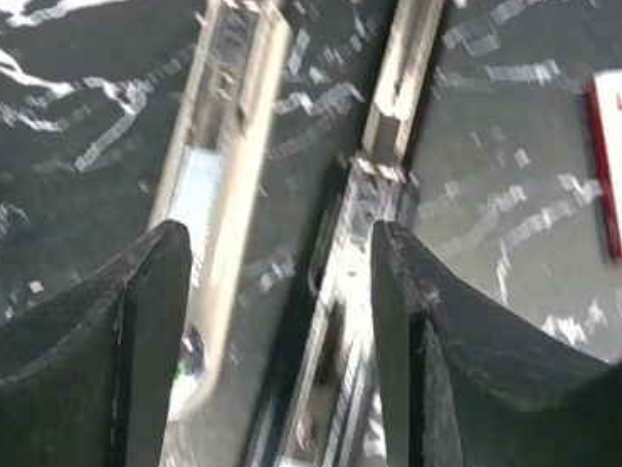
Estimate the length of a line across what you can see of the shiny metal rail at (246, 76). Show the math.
Real size ≈ 3.5 cm
Edge pixels: (192, 65), (280, 83)
Apparent size = sqrt((280 - 192)^2 + (83 - 65)^2) = 90 px
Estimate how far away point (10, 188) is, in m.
0.275
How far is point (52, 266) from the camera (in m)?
0.267
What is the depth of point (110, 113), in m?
0.282
